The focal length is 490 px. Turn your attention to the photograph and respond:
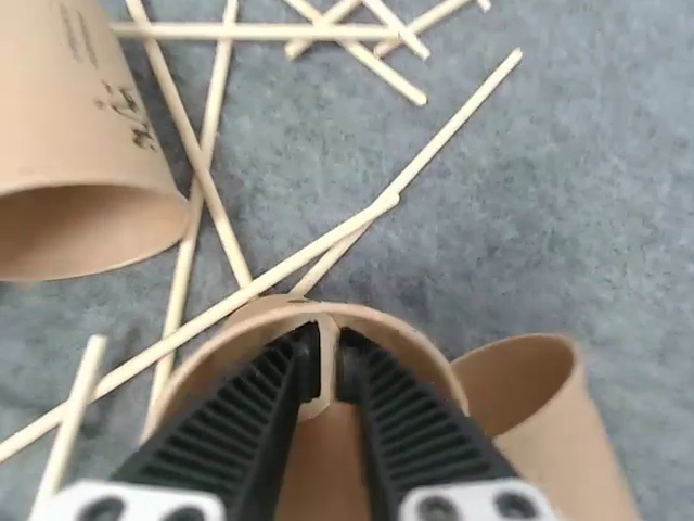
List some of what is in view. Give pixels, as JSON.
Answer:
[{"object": "tan paper cup", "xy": [222, 342]}]

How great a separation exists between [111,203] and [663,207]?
26.4 cm

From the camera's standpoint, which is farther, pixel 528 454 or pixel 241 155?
pixel 241 155

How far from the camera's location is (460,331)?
21.7cm

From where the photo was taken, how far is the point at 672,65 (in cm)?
28.0

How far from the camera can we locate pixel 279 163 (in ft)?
0.703

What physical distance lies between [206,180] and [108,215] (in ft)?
0.128

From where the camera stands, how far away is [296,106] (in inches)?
8.73

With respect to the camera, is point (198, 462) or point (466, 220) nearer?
point (198, 462)

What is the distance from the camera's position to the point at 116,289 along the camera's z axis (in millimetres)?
189

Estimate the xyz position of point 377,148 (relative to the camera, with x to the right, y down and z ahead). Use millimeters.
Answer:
(9, -52, 227)

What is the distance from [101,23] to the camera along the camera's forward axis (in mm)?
167

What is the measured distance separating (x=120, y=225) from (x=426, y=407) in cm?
14.5

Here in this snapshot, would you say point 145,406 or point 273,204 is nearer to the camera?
point 145,406

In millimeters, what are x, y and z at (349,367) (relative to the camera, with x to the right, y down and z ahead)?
(-2, 26, 119)

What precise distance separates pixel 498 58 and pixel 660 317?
0.504 feet

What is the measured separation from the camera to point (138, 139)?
149 millimetres

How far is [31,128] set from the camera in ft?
0.416
